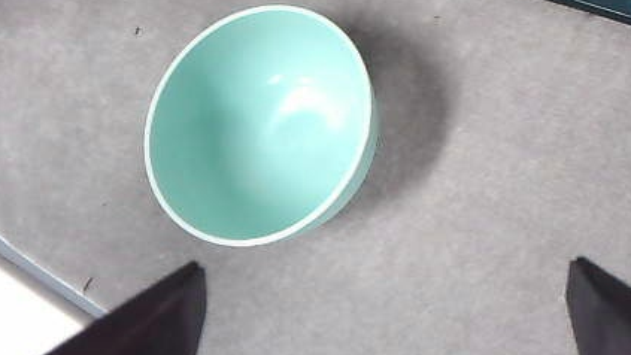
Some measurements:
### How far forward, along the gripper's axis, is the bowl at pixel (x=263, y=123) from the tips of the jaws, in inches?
Approx. 9.6in.

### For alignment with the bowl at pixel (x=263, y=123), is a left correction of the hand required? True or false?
True.

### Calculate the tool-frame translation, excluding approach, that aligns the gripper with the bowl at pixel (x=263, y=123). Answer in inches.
Left: 2.7in; down: 2.5in.

